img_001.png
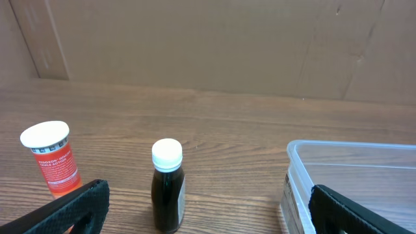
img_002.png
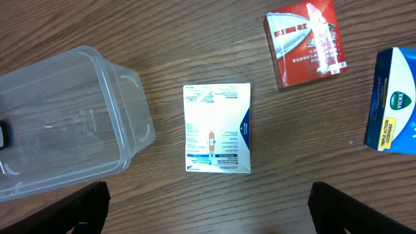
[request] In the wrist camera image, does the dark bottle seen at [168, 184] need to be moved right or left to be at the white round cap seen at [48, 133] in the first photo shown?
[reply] Left.
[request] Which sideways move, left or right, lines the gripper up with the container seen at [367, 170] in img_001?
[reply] Right.
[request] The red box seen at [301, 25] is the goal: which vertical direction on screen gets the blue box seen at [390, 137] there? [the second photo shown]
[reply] Up.
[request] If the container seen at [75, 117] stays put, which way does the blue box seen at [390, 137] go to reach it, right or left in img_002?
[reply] Left.
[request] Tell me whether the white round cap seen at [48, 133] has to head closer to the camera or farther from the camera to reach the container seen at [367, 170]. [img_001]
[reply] Farther.
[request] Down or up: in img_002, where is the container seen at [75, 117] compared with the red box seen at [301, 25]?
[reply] Down.
